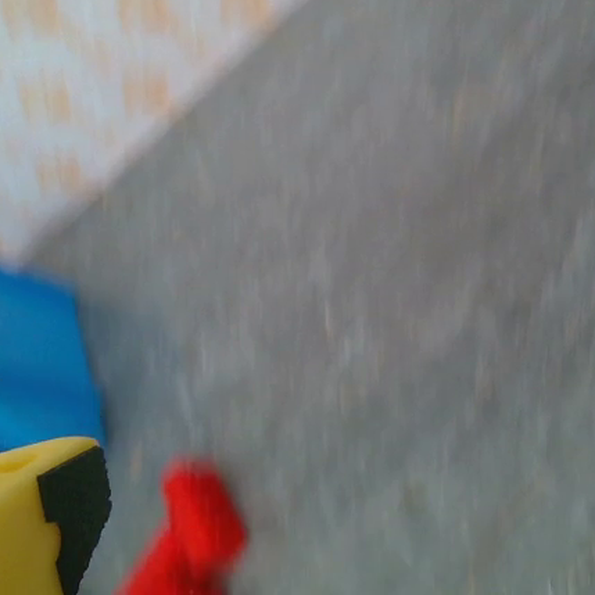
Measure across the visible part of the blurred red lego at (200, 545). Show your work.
Physical span ≈ 4.9 cm
Opposite edges: (161, 529), (235, 560)
Span in the image = sqrt((235 - 161)^2 + (560 - 529)^2) = 80 px
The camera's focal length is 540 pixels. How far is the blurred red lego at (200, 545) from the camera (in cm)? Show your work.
Distance from the camera = focal length * physical span / span in the image = 540 * 4.9 / 80 = 33.1 cm
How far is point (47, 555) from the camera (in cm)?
7.8
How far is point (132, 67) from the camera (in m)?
0.55
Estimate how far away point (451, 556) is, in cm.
26.9
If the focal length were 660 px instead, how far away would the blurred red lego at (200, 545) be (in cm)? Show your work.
Distance from the camera = focal length * physical span / span in the image = 660 * 4.9 / 80 = 40.4 cm
